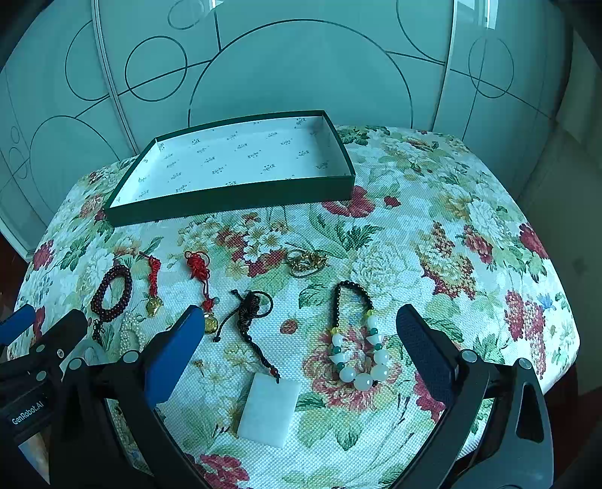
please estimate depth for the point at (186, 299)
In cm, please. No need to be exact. 19 centimeters.
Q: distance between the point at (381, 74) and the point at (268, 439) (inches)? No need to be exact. 22 inches.
